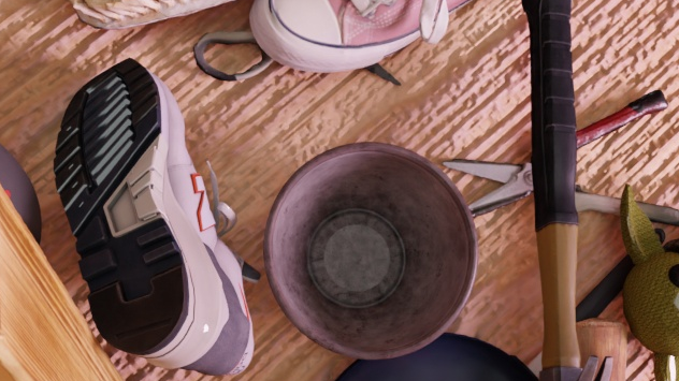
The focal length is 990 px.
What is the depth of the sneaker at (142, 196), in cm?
64.8
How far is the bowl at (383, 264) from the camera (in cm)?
68.4
